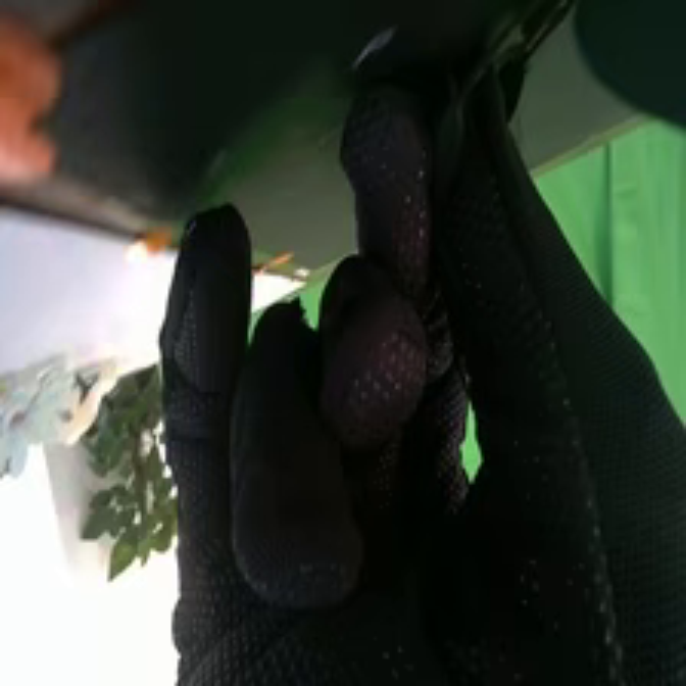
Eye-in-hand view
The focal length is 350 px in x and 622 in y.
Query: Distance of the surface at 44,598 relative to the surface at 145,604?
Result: 0.79 m
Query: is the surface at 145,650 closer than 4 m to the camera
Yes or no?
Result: Yes
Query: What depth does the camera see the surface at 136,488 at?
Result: 2.78 m
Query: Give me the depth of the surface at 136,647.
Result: 2.89 m
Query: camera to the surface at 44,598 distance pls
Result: 2.37 m
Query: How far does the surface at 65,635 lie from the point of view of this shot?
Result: 2.45 m
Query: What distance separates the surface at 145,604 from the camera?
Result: 3.02 m
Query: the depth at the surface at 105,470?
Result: 2.65 m
